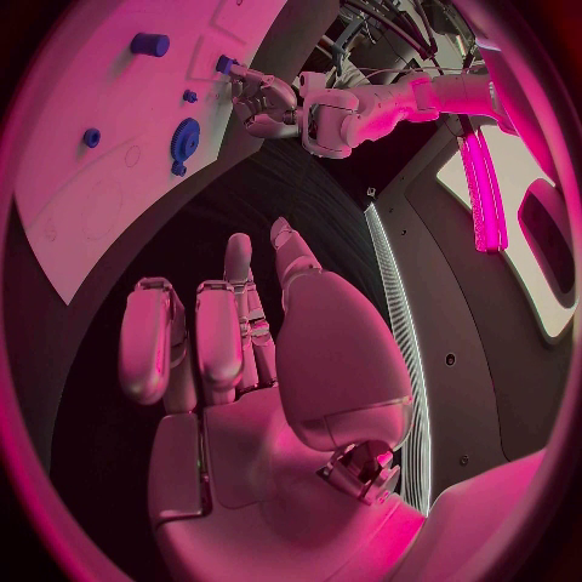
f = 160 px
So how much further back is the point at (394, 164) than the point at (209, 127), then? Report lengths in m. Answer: 1.92 m
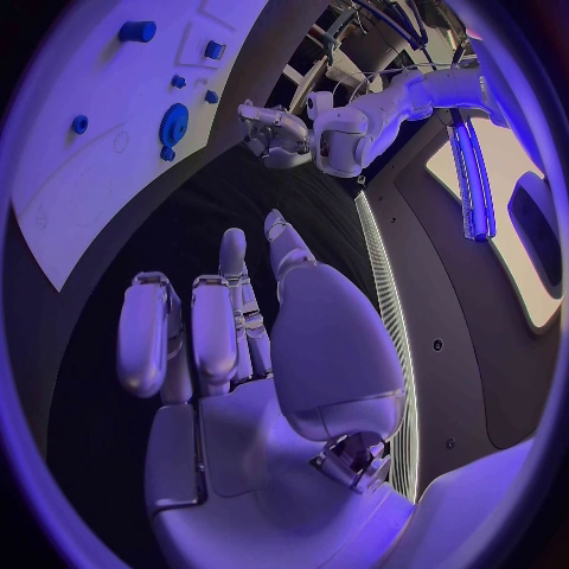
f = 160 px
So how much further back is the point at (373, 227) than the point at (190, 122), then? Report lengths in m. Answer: 1.80 m
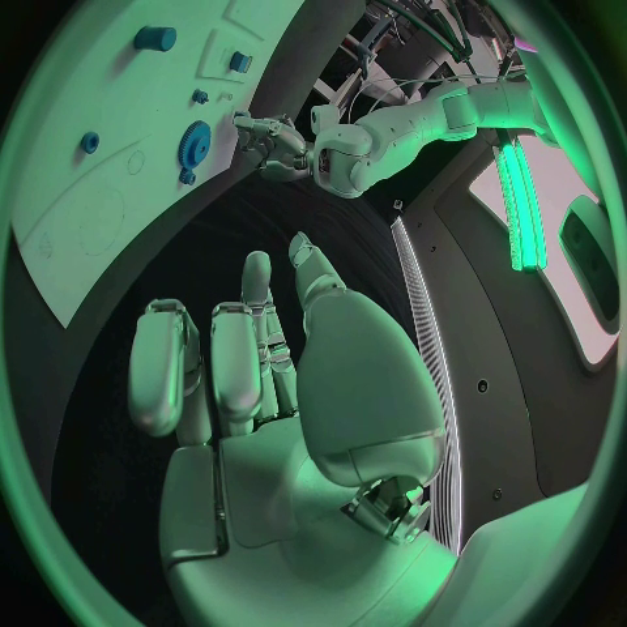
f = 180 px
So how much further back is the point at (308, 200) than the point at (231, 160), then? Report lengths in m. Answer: 1.01 m
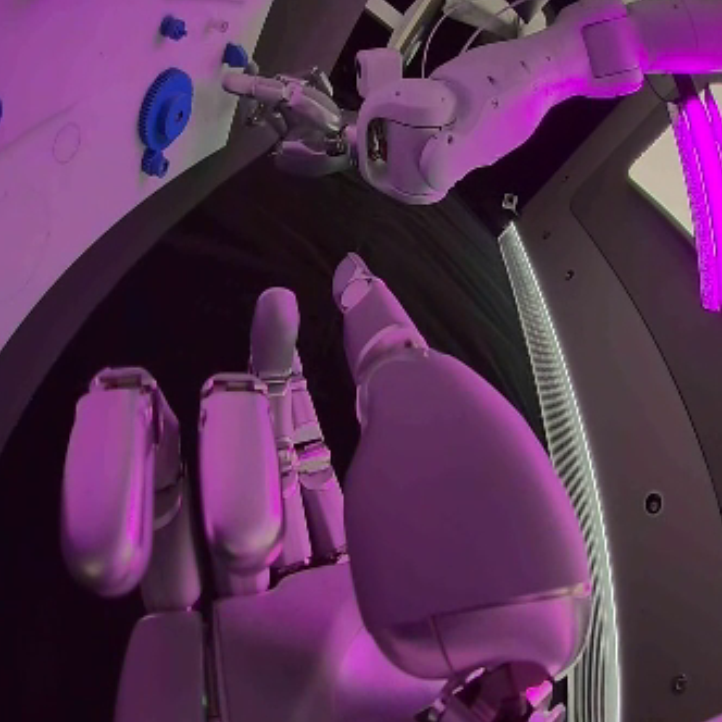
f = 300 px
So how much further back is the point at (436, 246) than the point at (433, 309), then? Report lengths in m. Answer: 0.37 m
